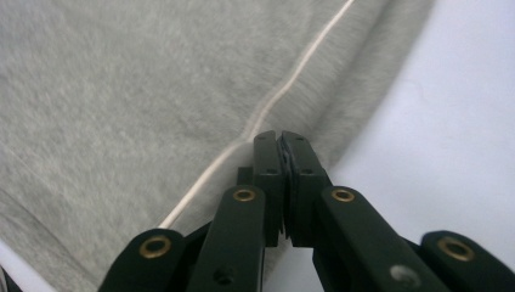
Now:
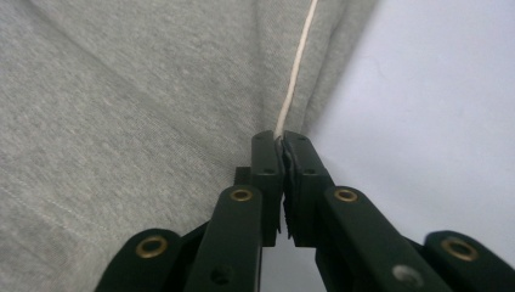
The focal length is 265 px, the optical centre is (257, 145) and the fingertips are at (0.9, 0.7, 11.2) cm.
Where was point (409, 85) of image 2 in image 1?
[453, 112]
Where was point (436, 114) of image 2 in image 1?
[479, 143]
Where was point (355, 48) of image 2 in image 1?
[399, 70]
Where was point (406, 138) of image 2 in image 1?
[446, 165]
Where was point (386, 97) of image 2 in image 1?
[428, 123]
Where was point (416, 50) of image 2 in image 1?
[461, 77]
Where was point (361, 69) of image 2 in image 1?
[404, 92]
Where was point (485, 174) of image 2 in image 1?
out of view
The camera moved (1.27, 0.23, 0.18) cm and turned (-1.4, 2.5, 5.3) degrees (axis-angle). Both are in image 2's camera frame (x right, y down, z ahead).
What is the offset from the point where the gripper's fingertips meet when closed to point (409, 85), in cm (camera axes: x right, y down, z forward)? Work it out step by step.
Same point in image 1: (453, 112)
Lens distortion: small
Corrected for the turn = (453, 112) rotated by (1.4, -2.5, -5.3) degrees = (432, 90)
Disparity in x = 432 - 409 = 23 px
Pixels from centre = 432 - 257 = 175 px
Depth = (focal length * move right - pixels from centre * move ahead) / disparity = (265 * 1.27 - 175 * 0.18) / 23 = (336.55 - 31.5) / 23 = 305.05 / 23 = 13.3 cm
Right of the camera = (x - centre x) * depth / focal length = (409 - 257) * 13.3 / 265 = 7.6 cm
Down from the camera = (y - centre y) * depth / focal length = (85 - 145) * 13.3 / 265 = -3.0 cm
From the fingertips = (right, down, depth) - fingertips = (7.6, -3.0, 13.3) - (0.9, 0.7, 11.2) = (6.7, -3.7, 2.1) cm
Between the fingers? no
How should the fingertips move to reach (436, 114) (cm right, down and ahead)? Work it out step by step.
Same point in image 1: (479, 143)
Lens distortion: small
Corrected for the turn = (479, 143) rotated by (1.4, -2.5, -5.3) degrees = (459, 117)
Disparity in x = 459 - 436 = 23 px
Pixels from centre = 459 - 257 = 202 px
Depth = (focal length * move right - pixels from centre * move ahead) / disparity = (265 * 1.27 - 202 * 0.18) / 23 = (336.55 - 36.36) / 23 = 300.19 / 23 = 13.1 cm
Right of the camera: about 9.0 cm
Down from the camera: about -1.5 cm
From the fingertips = (right, down, depth) - fingertips = (9.0, -1.5, 13.1) - (0.9, 0.7, 11.2) = (8.1, -2.2, 1.9) cm
Between the fingers? no
